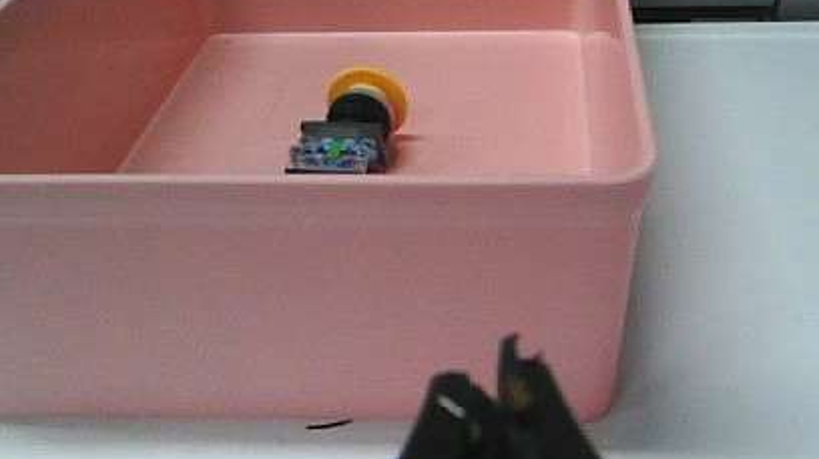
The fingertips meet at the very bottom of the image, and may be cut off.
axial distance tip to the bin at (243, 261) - 16 cm
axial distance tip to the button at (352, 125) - 31 cm
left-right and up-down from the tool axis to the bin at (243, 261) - Left by 7 cm; down by 5 cm
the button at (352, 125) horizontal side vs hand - Left
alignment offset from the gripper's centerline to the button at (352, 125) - Left by 6 cm; down by 6 cm
